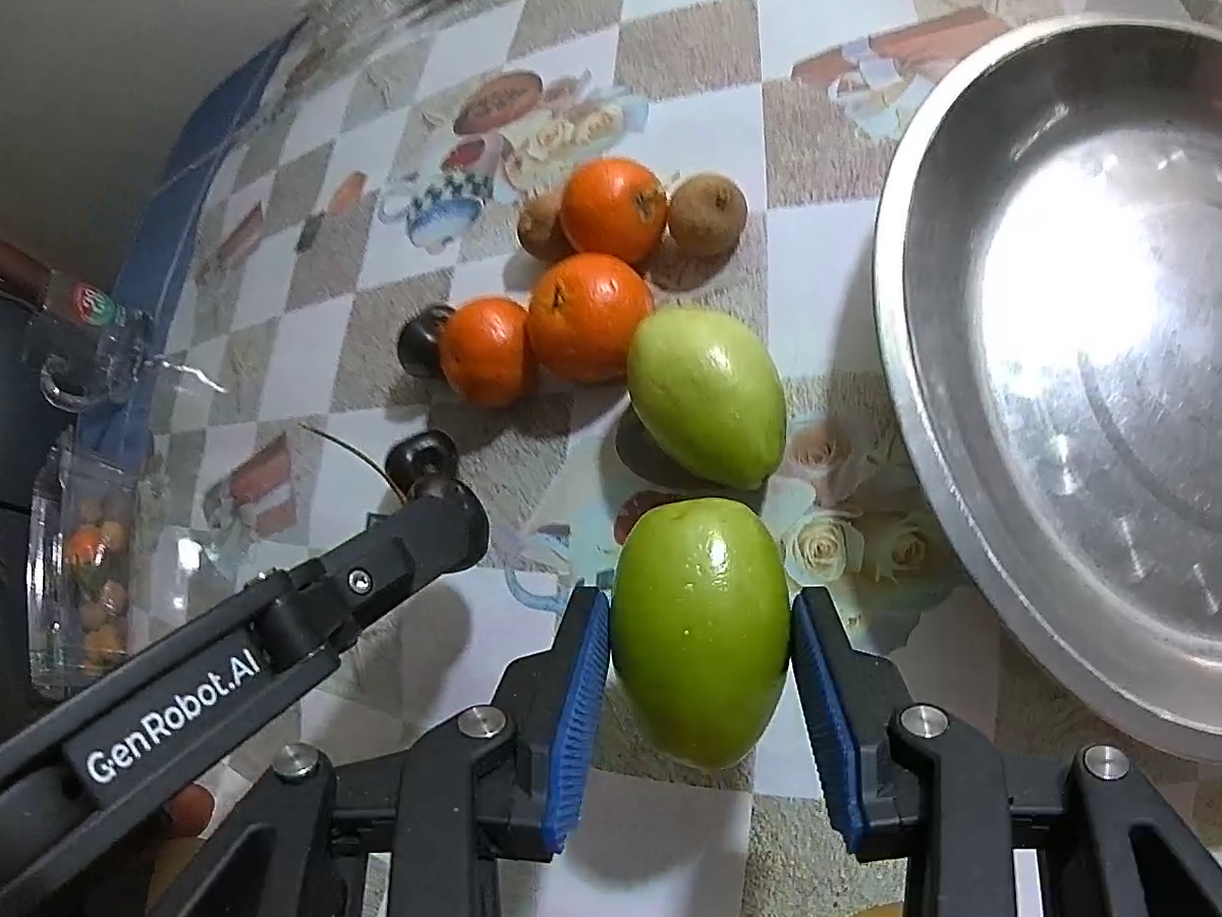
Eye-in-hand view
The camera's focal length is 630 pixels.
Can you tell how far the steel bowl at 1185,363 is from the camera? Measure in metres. approx. 0.144 metres
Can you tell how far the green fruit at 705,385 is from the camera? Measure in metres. approx. 0.155 metres
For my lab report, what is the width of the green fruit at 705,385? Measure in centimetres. approx. 4.0 centimetres
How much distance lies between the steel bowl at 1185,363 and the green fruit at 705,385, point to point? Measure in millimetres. approx. 146 millimetres
